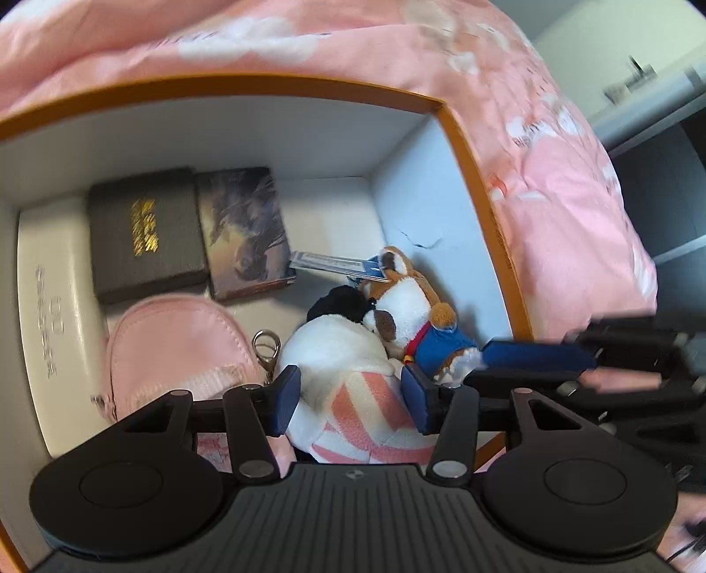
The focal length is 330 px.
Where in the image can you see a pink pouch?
(172, 348)

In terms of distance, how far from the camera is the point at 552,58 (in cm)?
157.4

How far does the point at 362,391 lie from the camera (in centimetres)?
14.2

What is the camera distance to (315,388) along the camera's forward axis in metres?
0.145

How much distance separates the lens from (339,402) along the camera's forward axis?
0.140 m

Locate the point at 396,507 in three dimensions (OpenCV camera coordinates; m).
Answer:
(0.008, 0.038, 0.050)

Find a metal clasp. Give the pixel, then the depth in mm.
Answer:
[267, 348], 220 mm

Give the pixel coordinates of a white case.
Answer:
(49, 318)

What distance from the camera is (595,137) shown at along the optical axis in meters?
0.733

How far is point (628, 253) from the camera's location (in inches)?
12.35

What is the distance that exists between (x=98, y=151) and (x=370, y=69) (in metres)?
0.250

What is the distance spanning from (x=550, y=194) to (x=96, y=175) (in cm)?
47.3

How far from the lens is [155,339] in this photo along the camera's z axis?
14.4 cm

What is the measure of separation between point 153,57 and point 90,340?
0.235 m

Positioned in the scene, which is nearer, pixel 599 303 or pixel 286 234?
pixel 286 234

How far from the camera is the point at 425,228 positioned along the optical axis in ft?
0.823

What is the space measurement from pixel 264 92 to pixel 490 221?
0.160 meters

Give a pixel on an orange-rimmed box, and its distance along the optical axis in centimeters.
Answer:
(463, 146), 20.0 centimeters

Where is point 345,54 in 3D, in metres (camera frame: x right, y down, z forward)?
(-0.008, -0.226, 0.250)

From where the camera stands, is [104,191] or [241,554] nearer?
[241,554]

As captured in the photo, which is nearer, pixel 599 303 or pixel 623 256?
pixel 599 303

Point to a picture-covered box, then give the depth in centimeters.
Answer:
[245, 229], 21.1 centimeters
